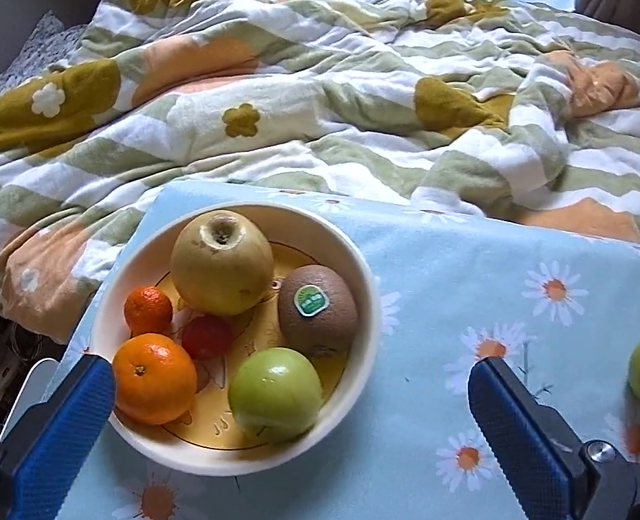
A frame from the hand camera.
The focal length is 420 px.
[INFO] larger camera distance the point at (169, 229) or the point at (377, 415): the point at (169, 229)
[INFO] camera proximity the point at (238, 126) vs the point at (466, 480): the point at (466, 480)
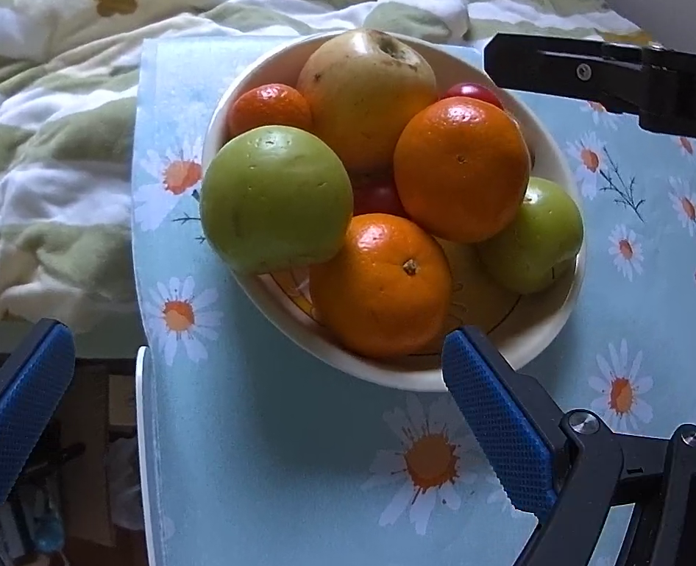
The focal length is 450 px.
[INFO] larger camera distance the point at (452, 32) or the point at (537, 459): the point at (452, 32)
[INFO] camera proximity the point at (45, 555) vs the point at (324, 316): the point at (324, 316)
